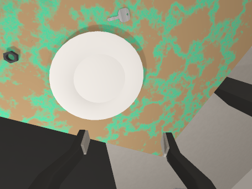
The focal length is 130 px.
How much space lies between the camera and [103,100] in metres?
0.344

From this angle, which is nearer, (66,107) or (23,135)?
(66,107)

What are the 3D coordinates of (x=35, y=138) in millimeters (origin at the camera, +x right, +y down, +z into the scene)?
(-469, 228, 673)

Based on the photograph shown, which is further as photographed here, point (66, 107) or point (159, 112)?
point (159, 112)

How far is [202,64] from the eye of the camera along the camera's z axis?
1.329ft

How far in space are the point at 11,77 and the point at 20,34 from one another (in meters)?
0.087

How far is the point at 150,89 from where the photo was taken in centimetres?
38.1

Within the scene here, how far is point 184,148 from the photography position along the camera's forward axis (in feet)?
5.959

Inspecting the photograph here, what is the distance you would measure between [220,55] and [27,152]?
86.5cm

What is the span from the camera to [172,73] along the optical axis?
15.08 inches

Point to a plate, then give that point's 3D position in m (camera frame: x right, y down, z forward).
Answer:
(96,75), at (-0.070, -0.046, 0.309)

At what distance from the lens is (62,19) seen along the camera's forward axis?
24.4 centimetres

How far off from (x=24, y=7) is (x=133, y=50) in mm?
216

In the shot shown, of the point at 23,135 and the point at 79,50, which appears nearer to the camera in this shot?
the point at 79,50

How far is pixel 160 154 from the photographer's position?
54.0 cm

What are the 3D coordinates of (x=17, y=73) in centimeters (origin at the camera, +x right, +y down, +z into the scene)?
(-21.9, -4.2, 25.9)

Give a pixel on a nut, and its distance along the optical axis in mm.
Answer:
[8, 59], 239 mm

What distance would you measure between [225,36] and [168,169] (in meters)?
2.032

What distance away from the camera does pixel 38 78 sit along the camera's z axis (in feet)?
0.901

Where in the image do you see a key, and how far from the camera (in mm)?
(121, 15), 270 mm
